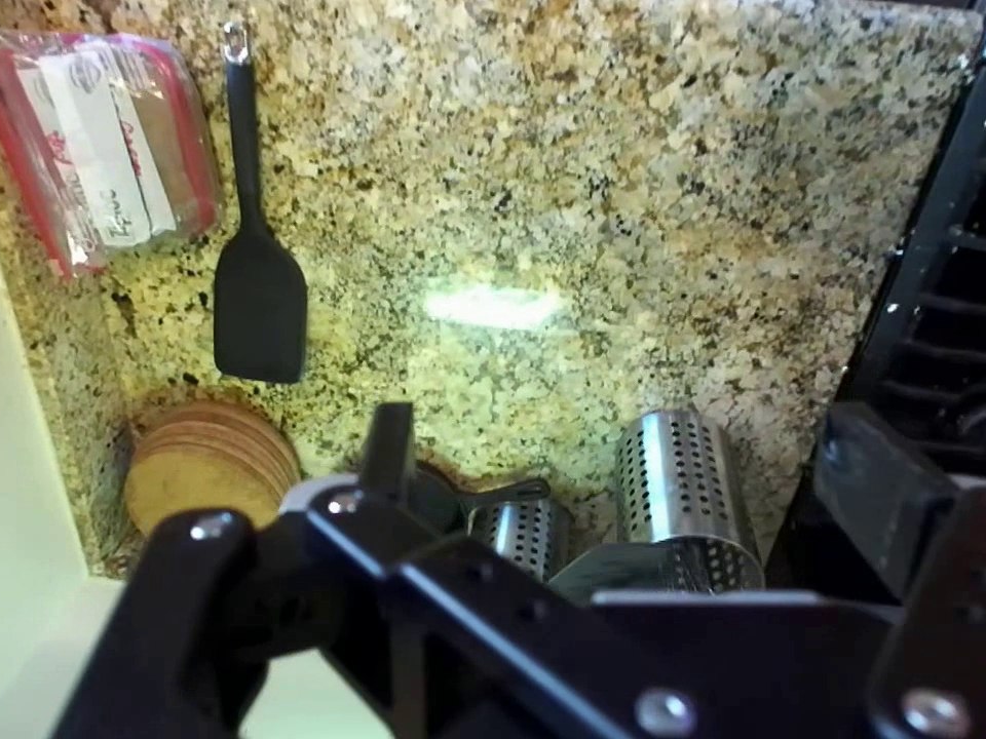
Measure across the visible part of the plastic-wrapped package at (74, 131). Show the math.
True size ≈ 15.8 cm
Edges: (8, 161), (191, 80)
Apparent size = √((191 − 8)² + (161 − 80)²) = 200 px
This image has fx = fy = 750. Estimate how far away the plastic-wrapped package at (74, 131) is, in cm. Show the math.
Depth = focal length × true size / apparent size = 750 × 15.8 / 200 = 59.2 cm
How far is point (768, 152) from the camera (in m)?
0.617
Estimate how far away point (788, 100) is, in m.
0.594
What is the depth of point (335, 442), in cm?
84.4
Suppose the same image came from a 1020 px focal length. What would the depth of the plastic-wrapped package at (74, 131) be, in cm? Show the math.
Depth = focal length × true size / apparent size = 1020 × 15.8 / 200 = 80.6 cm
